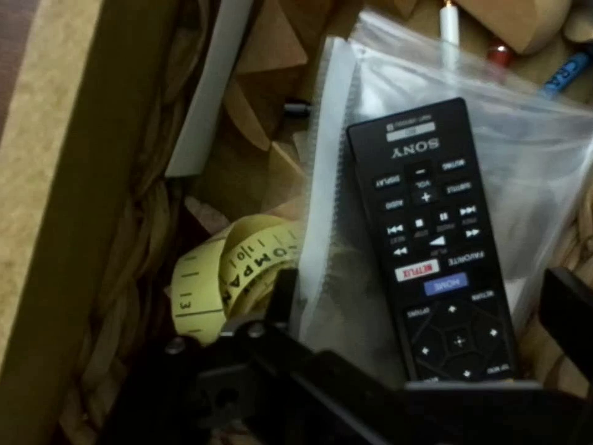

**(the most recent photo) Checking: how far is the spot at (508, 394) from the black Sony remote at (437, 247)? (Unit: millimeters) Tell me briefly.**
Straight line: 72 mm.

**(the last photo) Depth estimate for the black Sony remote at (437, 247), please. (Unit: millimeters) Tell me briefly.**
Maybe 157 mm.

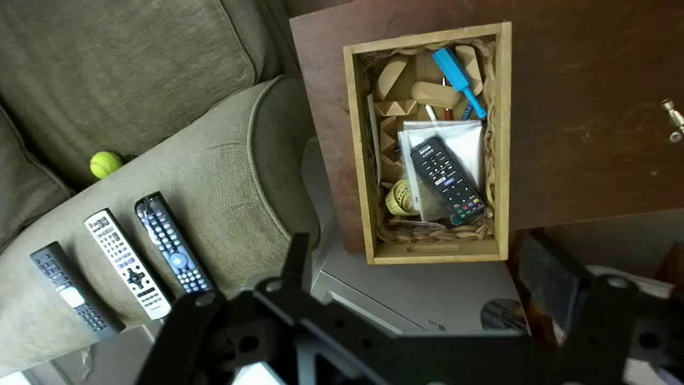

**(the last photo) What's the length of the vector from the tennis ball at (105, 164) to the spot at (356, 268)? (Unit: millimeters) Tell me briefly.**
approx 554 mm

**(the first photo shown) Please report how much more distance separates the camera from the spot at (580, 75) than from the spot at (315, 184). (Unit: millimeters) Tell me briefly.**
Around 26 mm, I think.

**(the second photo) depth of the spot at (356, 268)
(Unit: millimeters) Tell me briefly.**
Roughly 682 mm from the viewpoint.

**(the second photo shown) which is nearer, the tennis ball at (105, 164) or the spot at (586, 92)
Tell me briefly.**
Going with the spot at (586, 92).

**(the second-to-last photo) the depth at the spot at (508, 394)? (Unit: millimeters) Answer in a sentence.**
Its depth is about 90 mm.

